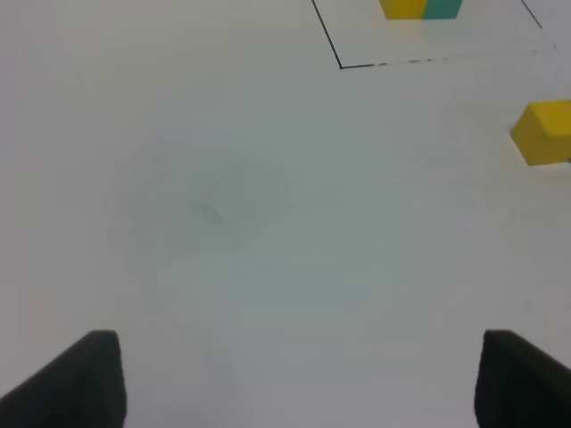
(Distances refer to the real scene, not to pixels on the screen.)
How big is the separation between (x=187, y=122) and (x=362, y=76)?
171 mm

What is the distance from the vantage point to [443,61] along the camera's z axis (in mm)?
531

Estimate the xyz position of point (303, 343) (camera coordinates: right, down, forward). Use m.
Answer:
(0.009, 0.082, 0.353)

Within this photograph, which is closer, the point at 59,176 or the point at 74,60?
the point at 59,176

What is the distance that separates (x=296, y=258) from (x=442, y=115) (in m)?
0.20

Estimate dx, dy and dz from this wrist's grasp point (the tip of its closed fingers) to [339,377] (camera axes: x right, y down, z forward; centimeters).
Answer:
(2.8, 7.1, 21.9)

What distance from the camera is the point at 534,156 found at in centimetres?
45.4

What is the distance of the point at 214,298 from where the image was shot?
365 mm

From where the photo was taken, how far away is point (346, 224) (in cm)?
41.0

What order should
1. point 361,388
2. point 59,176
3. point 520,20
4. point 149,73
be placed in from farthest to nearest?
1. point 520,20
2. point 149,73
3. point 59,176
4. point 361,388

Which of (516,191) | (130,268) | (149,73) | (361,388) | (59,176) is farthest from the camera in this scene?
(149,73)

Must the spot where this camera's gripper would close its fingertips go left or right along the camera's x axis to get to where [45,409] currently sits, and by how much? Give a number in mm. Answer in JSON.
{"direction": "left", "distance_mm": 41}

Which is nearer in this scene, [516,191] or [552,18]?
[516,191]

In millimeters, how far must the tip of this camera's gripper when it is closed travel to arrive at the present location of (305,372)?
229

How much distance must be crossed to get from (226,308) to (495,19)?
43.3 centimetres

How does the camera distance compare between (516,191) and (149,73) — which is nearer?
(516,191)

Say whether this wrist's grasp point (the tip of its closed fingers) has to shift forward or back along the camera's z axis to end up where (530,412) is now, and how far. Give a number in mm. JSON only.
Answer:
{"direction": "back", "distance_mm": 33}

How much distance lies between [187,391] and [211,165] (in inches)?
7.04

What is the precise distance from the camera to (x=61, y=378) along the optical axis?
0.09 meters

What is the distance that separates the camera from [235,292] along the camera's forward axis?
14.53 inches

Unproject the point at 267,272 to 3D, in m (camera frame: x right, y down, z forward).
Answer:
(-0.016, 0.038, 0.380)

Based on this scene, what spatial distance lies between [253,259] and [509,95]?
0.30 m

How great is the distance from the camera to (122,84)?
1.549 feet

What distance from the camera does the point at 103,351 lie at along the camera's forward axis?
10.4 cm

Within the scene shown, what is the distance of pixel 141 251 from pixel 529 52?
430mm

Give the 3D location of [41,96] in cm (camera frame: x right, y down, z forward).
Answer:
(-20.7, -10.1, 45.5)

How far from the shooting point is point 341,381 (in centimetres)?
34.1
